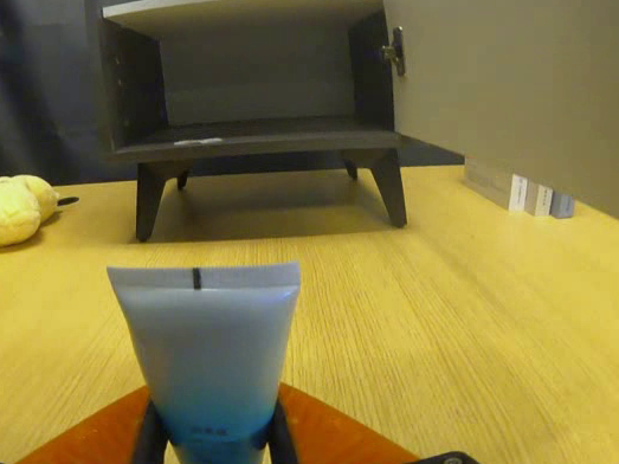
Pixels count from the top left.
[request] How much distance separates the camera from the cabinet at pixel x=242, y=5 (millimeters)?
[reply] around 359 millimeters
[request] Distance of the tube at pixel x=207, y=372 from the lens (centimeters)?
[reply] around 9.6 centimeters
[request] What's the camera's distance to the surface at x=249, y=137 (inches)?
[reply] around 16.2 inches
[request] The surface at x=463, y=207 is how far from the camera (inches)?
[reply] around 22.4 inches
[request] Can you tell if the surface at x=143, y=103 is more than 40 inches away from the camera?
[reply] no
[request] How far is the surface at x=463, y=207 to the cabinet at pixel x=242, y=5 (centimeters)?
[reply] around 44.4 centimeters
